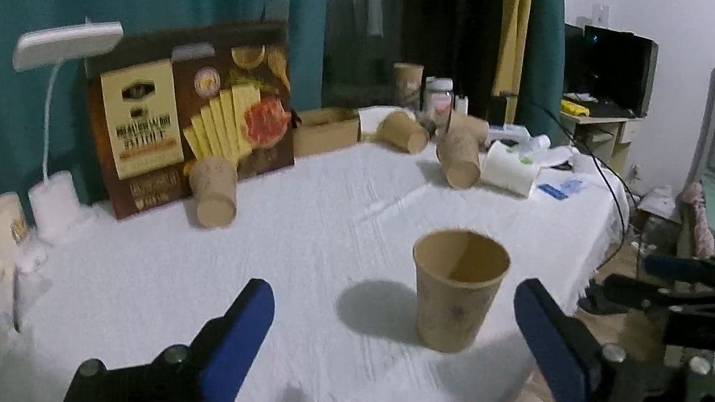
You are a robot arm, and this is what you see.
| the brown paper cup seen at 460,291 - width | 5.9 cm. |
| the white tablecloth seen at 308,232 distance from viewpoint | 40.7 cm. |
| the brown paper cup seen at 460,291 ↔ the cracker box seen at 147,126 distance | 44.9 cm. |
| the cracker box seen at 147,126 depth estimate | 38.0 cm. |
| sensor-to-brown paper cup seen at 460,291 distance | 21.4 cm. |
